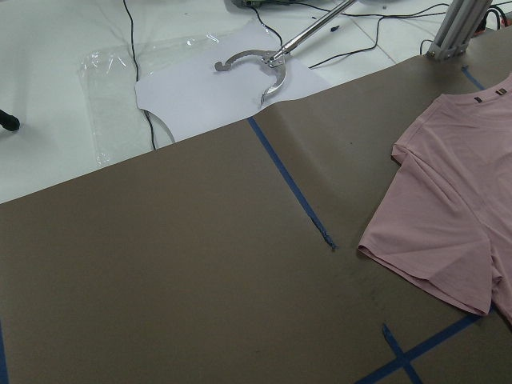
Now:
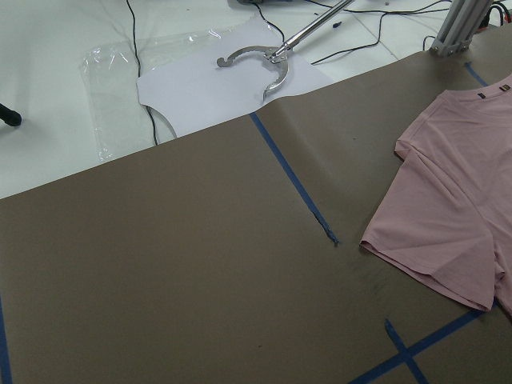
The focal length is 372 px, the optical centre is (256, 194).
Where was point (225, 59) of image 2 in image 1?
[223, 63]
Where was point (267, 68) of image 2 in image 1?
[265, 72]
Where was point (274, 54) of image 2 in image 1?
[272, 58]
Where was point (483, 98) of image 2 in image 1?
[480, 101]
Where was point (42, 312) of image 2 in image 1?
[39, 318]
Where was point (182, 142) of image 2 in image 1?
[180, 146]
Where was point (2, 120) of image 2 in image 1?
[1, 125]
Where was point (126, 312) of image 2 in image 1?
[124, 318]
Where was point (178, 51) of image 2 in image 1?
[176, 55]
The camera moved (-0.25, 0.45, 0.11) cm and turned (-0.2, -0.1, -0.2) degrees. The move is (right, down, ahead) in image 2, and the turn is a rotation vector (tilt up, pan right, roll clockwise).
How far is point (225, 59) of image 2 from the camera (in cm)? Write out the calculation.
Match in image 1: (223, 63)
Lens distortion: small
Without the rotation = (223, 63) rotated by (0.2, 0.1, 0.2) degrees = (224, 61)
Parallax in y = 61 - 59 = 2 px, too small to triangulate
Estimated depth ≈ 80.0 cm
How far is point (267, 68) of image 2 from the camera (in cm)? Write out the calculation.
Match in image 1: (265, 72)
Lens distortion: small
Without the rotation = (265, 72) rotated by (0.2, 0.1, 0.2) degrees = (266, 71)
Parallax in y = 71 - 68 = 3 px, too small to triangulate
Estimated depth ≈ 79.1 cm
